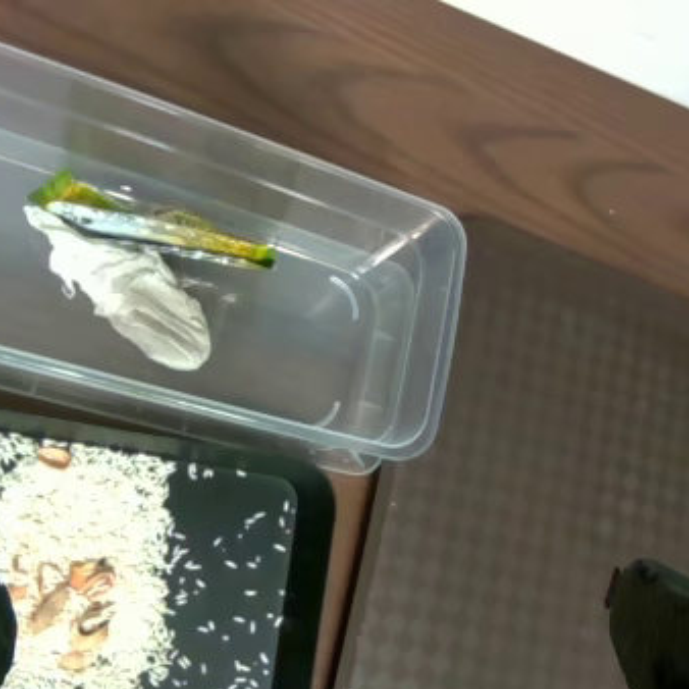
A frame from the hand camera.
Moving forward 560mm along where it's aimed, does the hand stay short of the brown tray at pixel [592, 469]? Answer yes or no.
no
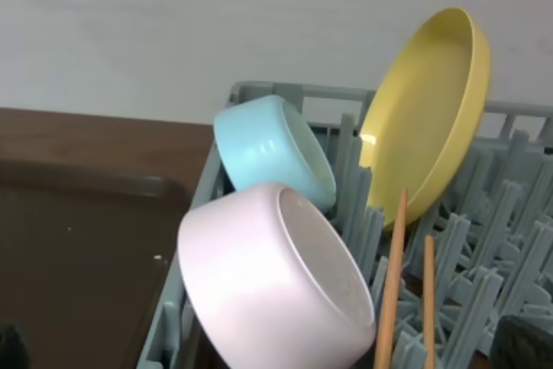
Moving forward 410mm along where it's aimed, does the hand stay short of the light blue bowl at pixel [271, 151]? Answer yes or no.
no
